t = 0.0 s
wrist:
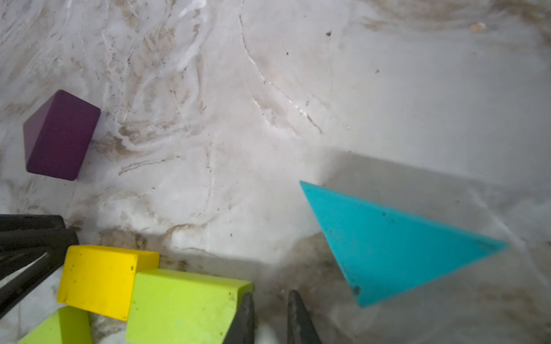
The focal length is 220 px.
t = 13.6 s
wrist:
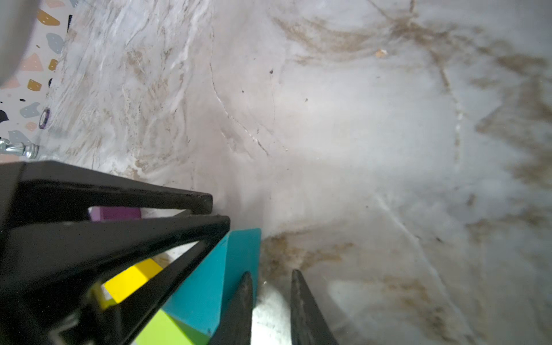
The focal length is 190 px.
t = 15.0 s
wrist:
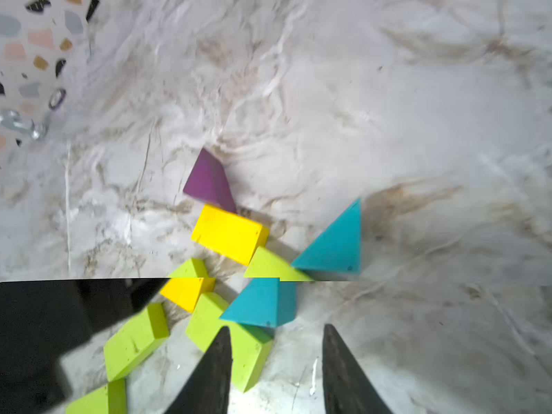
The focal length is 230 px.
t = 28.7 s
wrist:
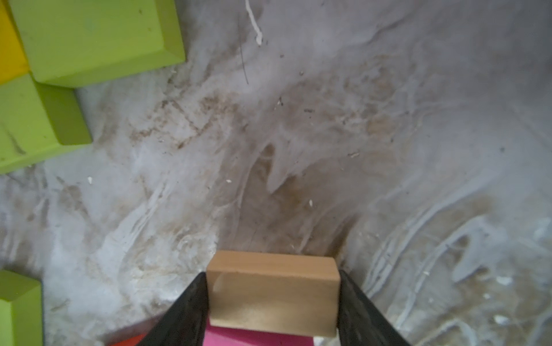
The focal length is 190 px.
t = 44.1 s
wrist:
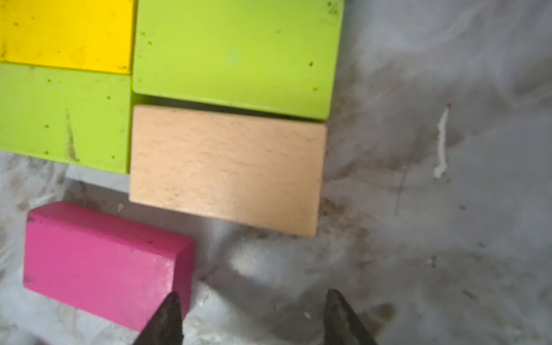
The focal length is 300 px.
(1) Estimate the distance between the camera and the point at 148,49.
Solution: 8.4cm
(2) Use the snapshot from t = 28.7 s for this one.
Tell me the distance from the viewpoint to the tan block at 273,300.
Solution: 8.5cm
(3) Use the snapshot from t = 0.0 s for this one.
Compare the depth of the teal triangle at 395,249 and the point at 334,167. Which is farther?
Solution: The point at 334,167
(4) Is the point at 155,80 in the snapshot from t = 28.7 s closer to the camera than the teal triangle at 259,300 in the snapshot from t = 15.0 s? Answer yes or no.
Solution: Yes
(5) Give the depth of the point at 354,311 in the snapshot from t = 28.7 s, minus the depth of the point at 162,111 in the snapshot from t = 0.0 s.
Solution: -8.1cm
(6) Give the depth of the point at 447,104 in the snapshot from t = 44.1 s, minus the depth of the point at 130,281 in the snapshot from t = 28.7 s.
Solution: -2.4cm
